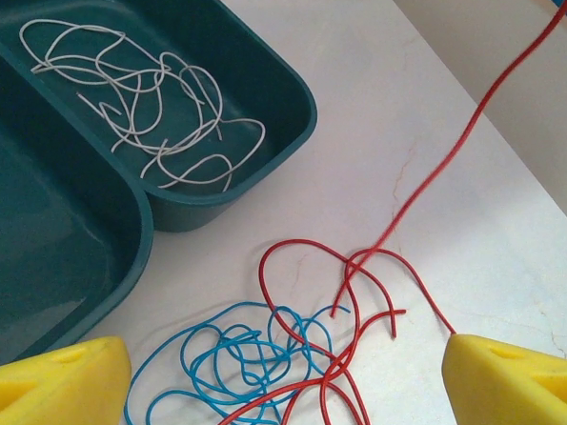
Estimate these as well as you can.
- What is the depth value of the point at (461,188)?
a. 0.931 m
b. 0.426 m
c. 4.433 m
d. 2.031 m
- b. 0.426 m
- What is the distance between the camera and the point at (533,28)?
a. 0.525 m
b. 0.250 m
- a. 0.525 m
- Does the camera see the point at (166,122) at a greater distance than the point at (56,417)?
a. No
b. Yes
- b. Yes
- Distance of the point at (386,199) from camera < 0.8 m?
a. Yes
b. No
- a. Yes
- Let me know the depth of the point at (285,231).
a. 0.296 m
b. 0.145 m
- a. 0.296 m
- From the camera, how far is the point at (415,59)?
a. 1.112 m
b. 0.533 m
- b. 0.533 m
